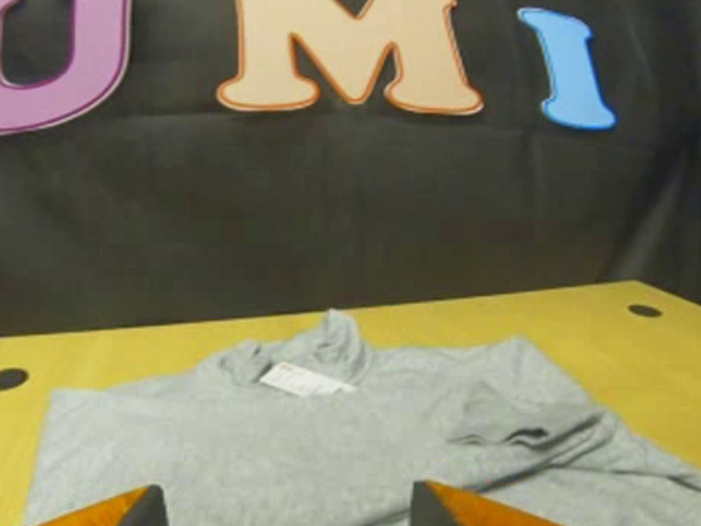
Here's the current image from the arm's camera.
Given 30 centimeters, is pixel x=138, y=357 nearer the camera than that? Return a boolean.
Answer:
False
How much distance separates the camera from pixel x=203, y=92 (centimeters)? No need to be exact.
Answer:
Depth: 53 centimeters.
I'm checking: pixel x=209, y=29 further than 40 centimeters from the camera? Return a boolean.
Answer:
True
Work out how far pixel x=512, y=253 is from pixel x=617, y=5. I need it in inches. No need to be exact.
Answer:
~23 inches
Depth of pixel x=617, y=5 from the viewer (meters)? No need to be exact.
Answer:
0.65 meters, roughly.
